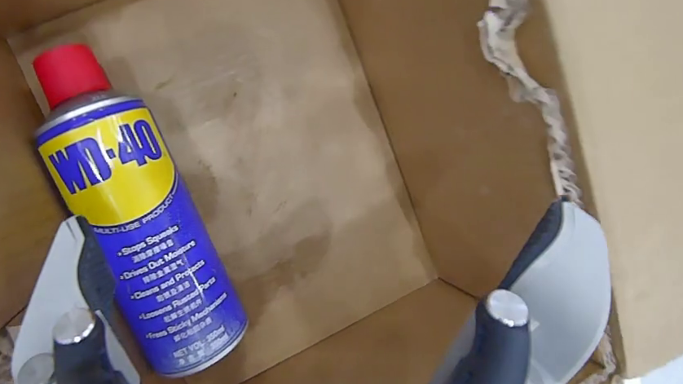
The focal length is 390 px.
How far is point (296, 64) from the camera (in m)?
0.285
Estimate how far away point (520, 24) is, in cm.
15.7
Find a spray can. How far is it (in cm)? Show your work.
Pixel: (139, 218)
Edge pixels: (51, 49), (214, 364)
Size in the image = √((214 - 51)² + (364 - 49)²) = 355 px
Physical size ≈ 19.7 cm
Depth = focal length · physical size / size in the image = 390 · 19.7 / 355 = 21.6 cm
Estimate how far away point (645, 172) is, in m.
0.159
